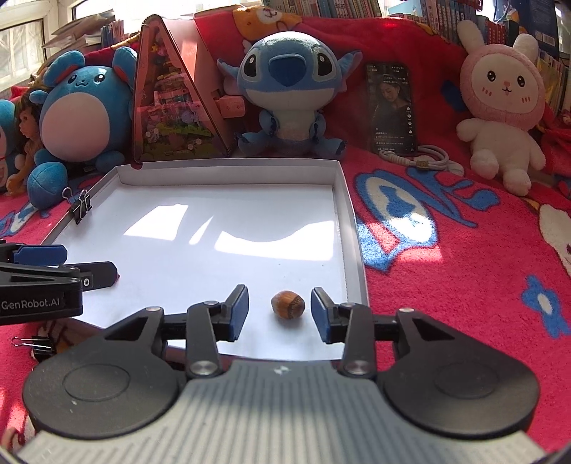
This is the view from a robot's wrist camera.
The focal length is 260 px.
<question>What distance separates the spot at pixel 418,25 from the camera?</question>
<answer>Looks like 30.5 cm.</answer>
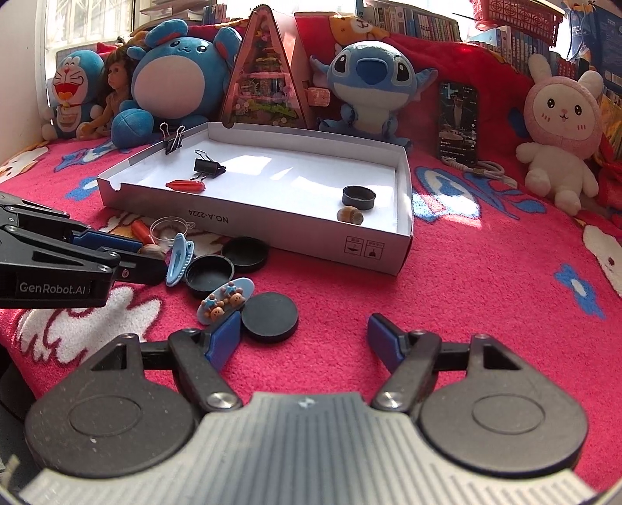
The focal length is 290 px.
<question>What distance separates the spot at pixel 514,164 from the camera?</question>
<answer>Looks like 42.1 cm.</answer>
